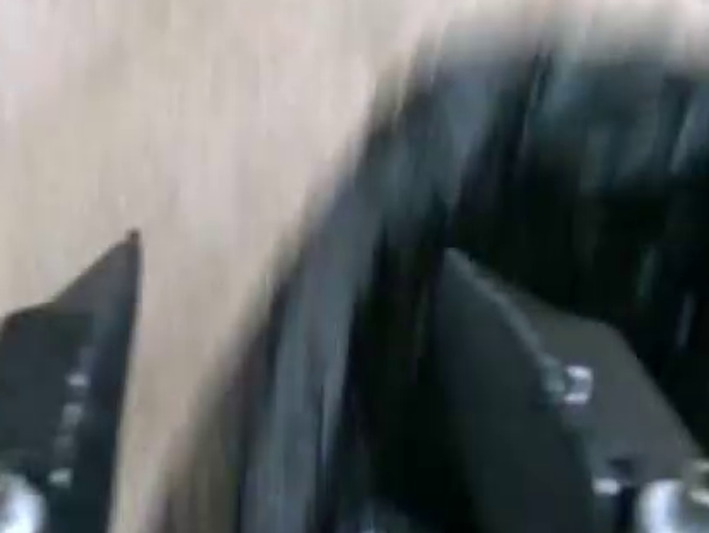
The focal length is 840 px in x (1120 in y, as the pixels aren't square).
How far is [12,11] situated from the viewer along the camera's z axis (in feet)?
1.643

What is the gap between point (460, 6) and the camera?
0.668 metres

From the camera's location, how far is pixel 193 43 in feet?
1.789

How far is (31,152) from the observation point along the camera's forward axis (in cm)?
46.2

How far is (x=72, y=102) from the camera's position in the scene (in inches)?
19.24

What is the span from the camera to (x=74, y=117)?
1.587 ft

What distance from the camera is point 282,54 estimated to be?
57.3cm

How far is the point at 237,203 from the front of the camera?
0.502 m
